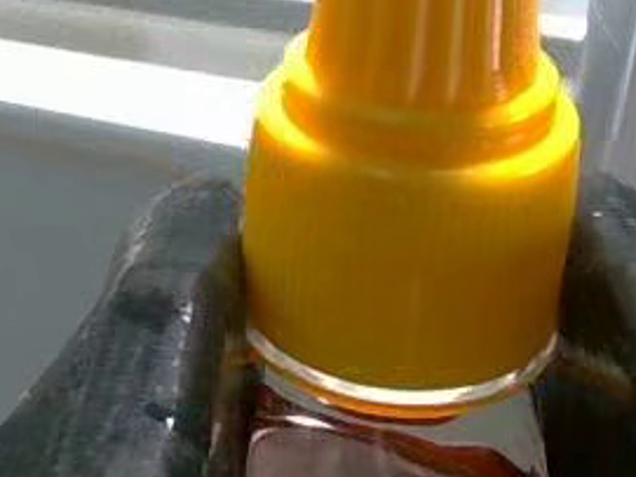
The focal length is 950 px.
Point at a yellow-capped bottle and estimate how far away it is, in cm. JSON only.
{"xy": [411, 156], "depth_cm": 6.9}
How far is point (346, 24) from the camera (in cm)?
7.0
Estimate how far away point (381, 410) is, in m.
0.080
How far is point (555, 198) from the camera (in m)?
0.075
